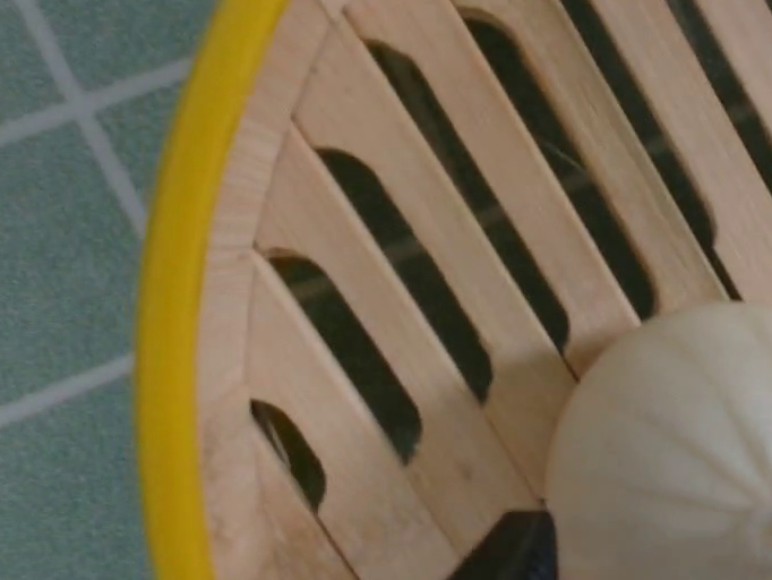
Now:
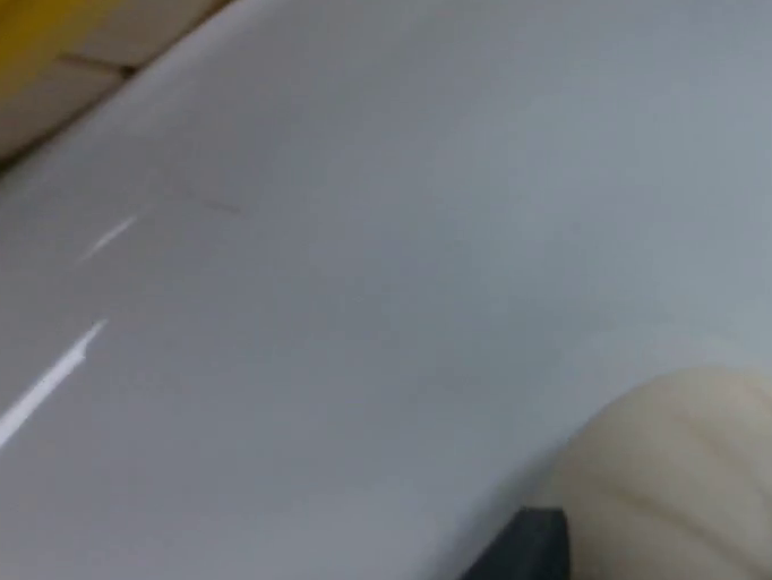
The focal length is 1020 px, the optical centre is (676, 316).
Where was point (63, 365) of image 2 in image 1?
out of view
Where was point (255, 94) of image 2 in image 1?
out of view
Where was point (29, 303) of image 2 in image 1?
out of view
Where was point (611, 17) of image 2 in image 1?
out of view
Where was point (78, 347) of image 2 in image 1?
out of view
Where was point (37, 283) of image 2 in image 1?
out of view
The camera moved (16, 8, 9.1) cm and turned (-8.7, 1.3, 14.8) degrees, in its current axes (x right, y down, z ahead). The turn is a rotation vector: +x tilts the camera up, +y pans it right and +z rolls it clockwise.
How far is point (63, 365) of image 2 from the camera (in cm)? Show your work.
Same point in image 1: out of view, so can't triangulate
Depth ≈ 12.7 cm
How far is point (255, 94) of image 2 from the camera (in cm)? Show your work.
Same point in image 1: out of view, so can't triangulate
Depth ≈ 12.2 cm
